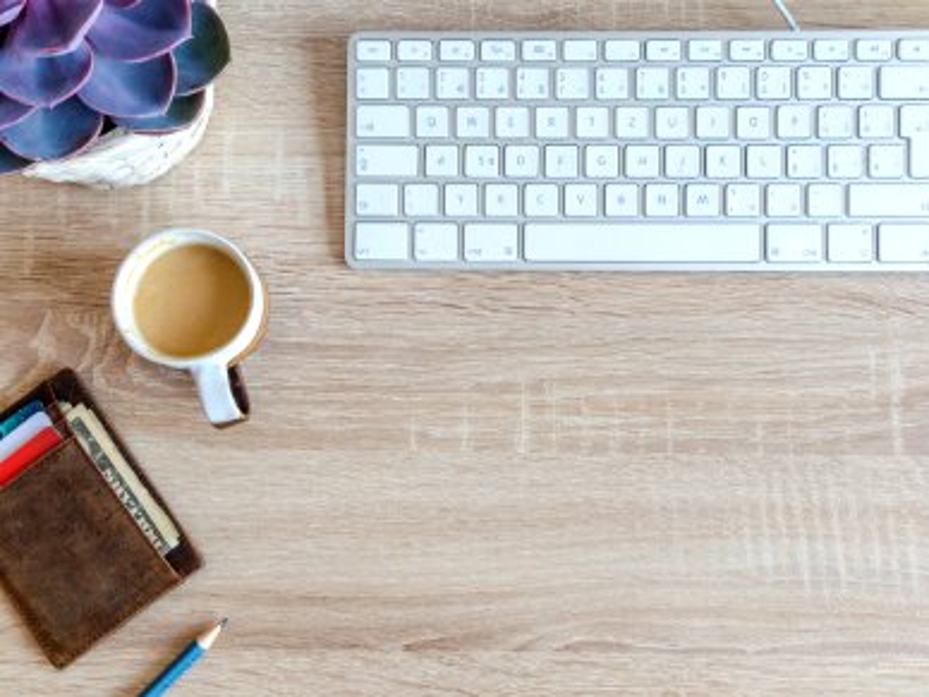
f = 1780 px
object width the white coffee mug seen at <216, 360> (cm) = 6.3
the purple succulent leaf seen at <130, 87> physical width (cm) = 4.1
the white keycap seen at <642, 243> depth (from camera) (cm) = 82.8
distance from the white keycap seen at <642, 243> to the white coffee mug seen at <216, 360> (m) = 0.202
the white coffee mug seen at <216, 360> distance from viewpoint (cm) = 78.9
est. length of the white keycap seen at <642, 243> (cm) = 10.9
